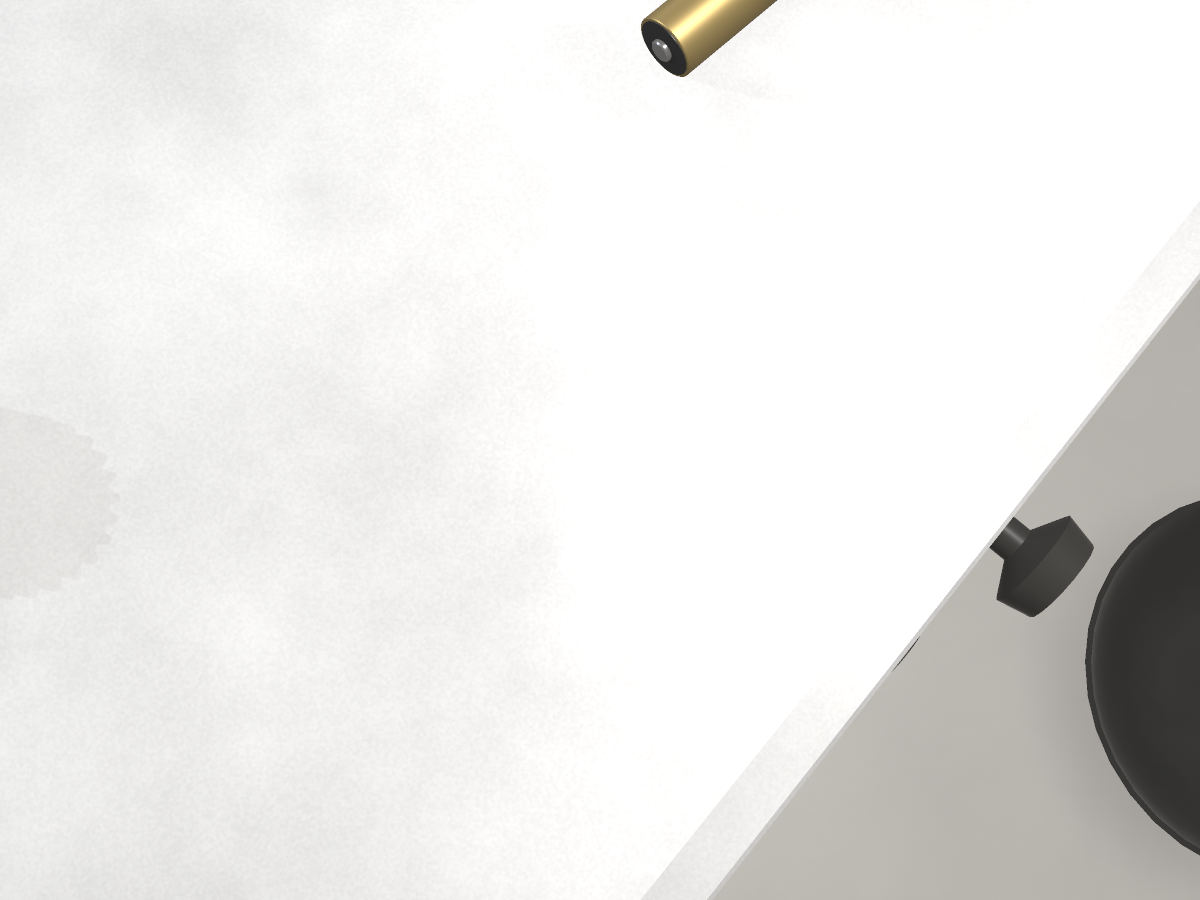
- closest between pixel column 1161, row 526 and pixel column 865, row 484: pixel column 865, row 484
- camera depth of pixel column 1129, row 299: 323 mm
- pixel column 1155, row 610-pixel column 59, row 859 closer to camera: pixel column 59, row 859
- 3D dist pixel column 786, row 177 to pixel column 865, row 484: 66 mm
- lens-to-pixel column 786, row 177 distance: 309 mm
- pixel column 89, row 187 camera distance: 297 mm
